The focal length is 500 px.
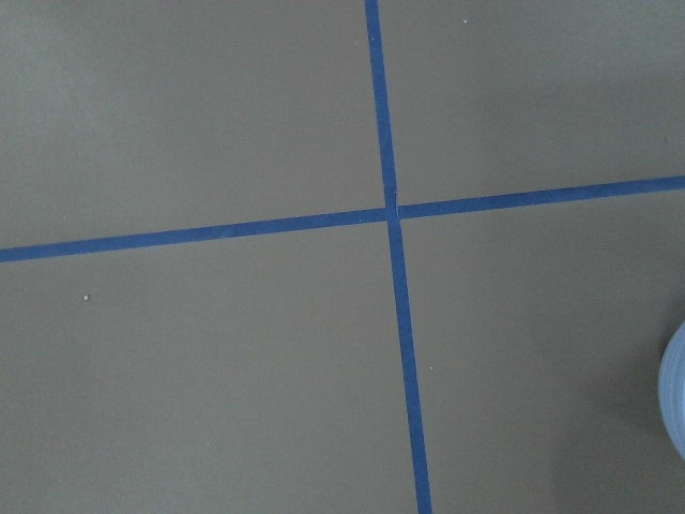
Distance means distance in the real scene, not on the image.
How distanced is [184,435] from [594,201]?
1.135 feet

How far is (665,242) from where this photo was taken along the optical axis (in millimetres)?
361

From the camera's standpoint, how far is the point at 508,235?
0.365 m

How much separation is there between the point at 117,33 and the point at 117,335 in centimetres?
23.1

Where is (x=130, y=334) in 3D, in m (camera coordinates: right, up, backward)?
(-0.158, -0.056, -0.369)

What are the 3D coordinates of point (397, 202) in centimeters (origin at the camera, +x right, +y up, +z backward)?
(4.1, 4.2, -36.9)

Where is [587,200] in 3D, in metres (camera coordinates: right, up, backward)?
(0.180, 0.043, -0.365)

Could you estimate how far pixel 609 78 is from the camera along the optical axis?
369mm

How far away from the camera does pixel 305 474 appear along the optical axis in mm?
360

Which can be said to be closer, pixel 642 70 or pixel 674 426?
pixel 674 426

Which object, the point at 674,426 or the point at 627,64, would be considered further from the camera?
the point at 627,64

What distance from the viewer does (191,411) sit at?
365 mm

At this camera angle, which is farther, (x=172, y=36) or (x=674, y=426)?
(x=172, y=36)

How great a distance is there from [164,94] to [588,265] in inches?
13.43

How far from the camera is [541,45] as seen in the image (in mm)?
372

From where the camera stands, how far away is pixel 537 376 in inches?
14.12

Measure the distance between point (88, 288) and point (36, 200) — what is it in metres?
0.079

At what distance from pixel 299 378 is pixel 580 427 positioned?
0.205 m

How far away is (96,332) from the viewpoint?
370mm

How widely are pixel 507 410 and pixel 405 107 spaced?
235 mm

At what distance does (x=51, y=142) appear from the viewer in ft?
1.245
